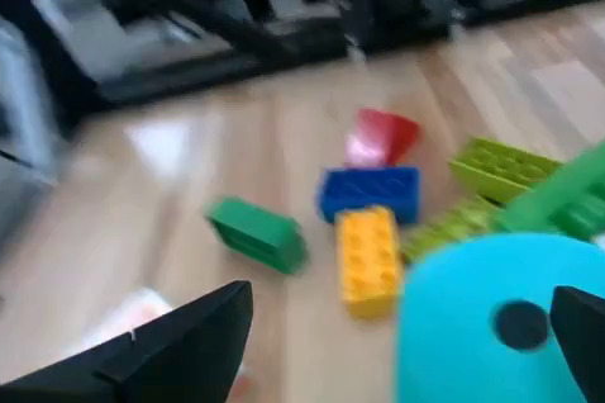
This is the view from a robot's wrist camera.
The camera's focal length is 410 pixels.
Would a 2 cm gap between the fingers be wide enough for the yellow brick at x=371, y=271?
Options: No | Yes
Answer: No
left or right: which way does the blue brick at x=357, y=189 go to reach the green brick at x=258, y=233?
Options: right | left
Answer: left
Vertically in the image, from the blue brick at x=357, y=189 to the yellow brick at x=371, y=271: up or down?
Options: down | up
Answer: down
